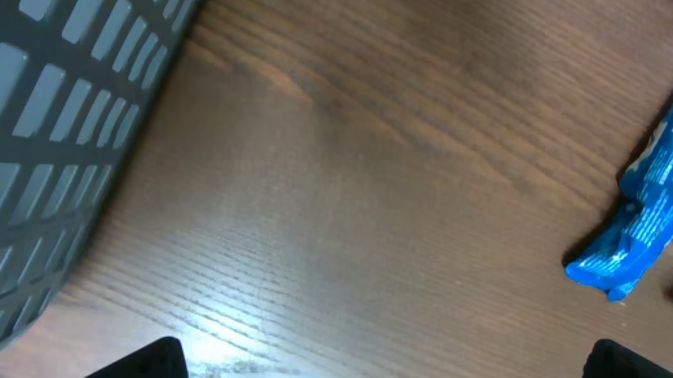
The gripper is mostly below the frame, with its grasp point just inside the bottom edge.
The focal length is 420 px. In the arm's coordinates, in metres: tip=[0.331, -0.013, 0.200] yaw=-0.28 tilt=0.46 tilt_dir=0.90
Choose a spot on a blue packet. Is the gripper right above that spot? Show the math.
Blue packet: at (665, 176)
Where the gripper would land: (324, 252)
Offset right in the image ≈ 0.240 m
Offset up in the image ≈ 0.058 m
Image right, in the arm's axes = (cos(yaw), sin(yaw)) = (cos(-0.28), sin(-0.28)) = (0.961, -0.276)
Image up, in the arm's axes = (-sin(yaw), cos(yaw)) = (0.276, 0.961)
Move = offset right * image right + offset up * image up = 0.240 * (0.961, -0.276) + 0.058 * (0.276, 0.961) = (0.247, -0.011) m
New position = tip + move = (0.331, -0.013) + (0.247, -0.011) = (0.578, -0.024) m
Length of the move = sqrt(0.247^2 + (-0.011)^2) = 0.247 m
Lined up (within 0.02 m)? 0.247 >= 0.02, so no
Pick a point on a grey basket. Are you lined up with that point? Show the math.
Grey basket: at (74, 39)
Where the gripper would land: (324, 252)
Offset right in the image ≈ -0.105 m
Offset up in the image ≈ 0.099 m
Image right, in the arm's axes = (cos(yaw), sin(yaw)) = (cos(-0.28), sin(-0.28)) = (0.961, -0.276)
Image up, in the arm's axes = (-sin(yaw), cos(yaw)) = (0.276, 0.961)
Move = offset right * image right + offset up * image up = -0.105 * (0.961, -0.276) + 0.099 * (0.276, 0.961) = (-0.074, 0.124) m
New position = tip + move = (0.331, -0.013) + (-0.074, 0.124) = (0.257, 0.111) m
Length of the move = sqrt((-0.074)^2 + 0.124^2) = 0.144 m
Lined up (within 0.02 m)? 0.144 >= 0.02, so no
